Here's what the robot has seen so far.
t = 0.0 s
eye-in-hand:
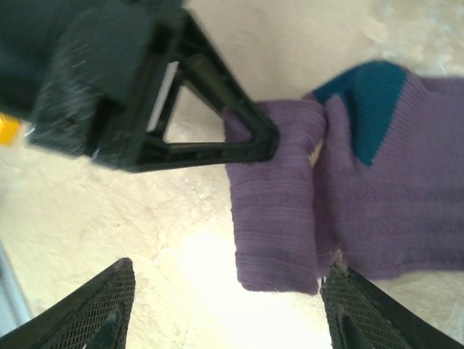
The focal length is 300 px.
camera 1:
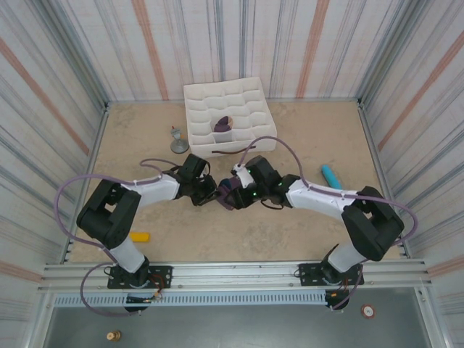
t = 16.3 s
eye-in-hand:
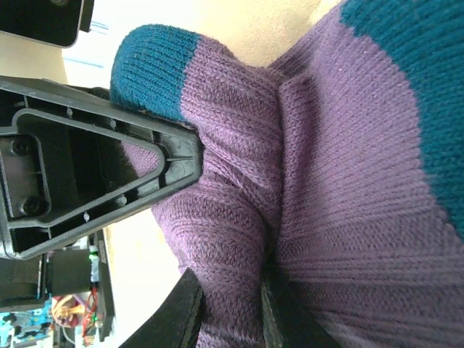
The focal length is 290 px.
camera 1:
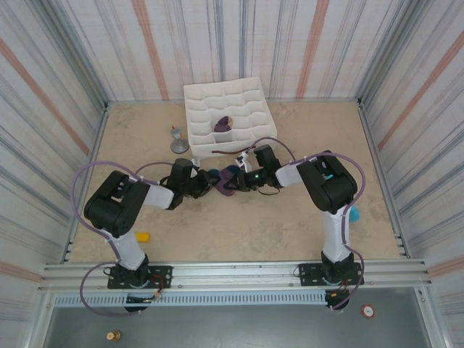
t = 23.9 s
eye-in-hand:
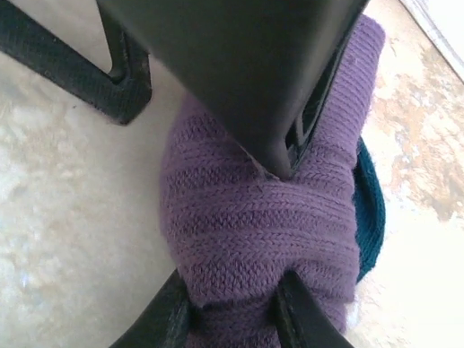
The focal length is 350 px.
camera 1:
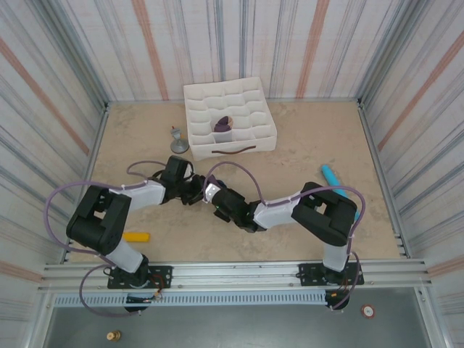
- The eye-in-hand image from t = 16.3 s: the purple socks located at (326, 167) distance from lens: 8.1cm
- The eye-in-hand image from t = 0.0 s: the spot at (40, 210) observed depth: 27.0cm
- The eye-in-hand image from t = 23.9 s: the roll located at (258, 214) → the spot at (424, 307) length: 11.6cm
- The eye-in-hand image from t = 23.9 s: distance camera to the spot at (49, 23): 10.8cm
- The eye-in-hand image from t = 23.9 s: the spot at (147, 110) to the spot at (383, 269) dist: 11.1cm
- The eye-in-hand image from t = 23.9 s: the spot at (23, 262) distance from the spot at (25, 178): 2.2cm
